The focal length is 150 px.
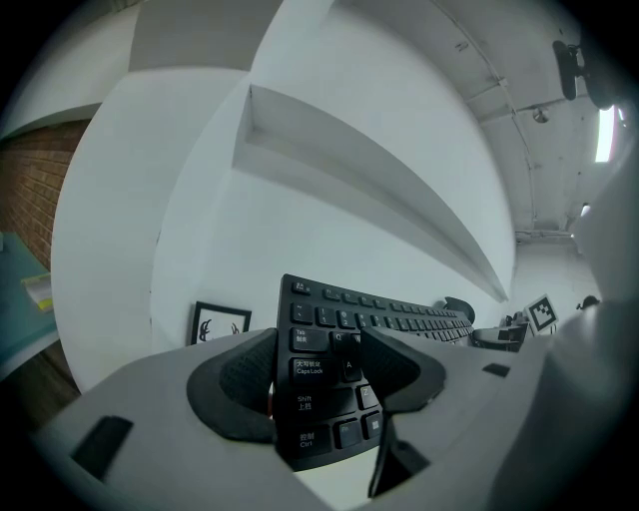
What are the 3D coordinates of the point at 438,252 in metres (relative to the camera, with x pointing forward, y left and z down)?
(0.707, -0.649, -0.011)

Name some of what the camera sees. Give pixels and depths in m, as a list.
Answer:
- keyboard (328, 379): 0.075 m

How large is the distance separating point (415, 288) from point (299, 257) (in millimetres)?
580

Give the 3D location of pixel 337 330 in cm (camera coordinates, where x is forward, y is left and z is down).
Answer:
(9.8, -1.2, 5.4)

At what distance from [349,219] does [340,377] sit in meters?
0.548

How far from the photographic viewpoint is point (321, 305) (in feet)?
0.342

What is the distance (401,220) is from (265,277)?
625 millimetres

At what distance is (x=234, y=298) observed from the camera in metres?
0.378

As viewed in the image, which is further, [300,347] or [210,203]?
[210,203]

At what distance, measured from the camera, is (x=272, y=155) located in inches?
17.58

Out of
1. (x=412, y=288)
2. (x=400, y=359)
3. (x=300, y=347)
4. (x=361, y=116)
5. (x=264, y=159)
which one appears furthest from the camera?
(x=412, y=288)

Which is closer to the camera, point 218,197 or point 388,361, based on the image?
point 388,361

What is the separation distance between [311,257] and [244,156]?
0.416 meters

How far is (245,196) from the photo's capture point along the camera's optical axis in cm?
42.6

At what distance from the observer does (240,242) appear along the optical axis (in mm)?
405

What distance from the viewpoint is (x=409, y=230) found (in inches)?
25.76

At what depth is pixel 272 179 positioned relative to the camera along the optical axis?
1.495ft

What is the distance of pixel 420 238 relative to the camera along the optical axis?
26.48 inches
